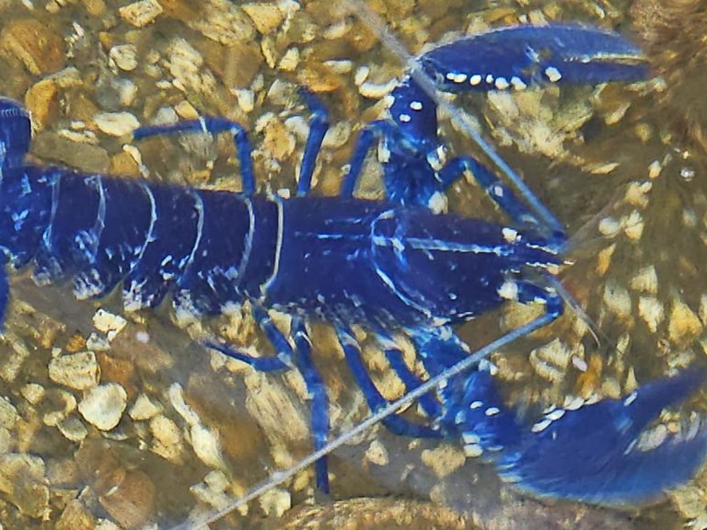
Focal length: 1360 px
**How much is the distance from the blue lobster at 318,263 to the pebble at 32,45?**
16.0 cm.

**What distance separates the pebble at 32,45 from the camera?**
60.5 cm.

**Estimate the true distance between the spot at 359,41 and the spot at 335,0.**
2.3 cm.

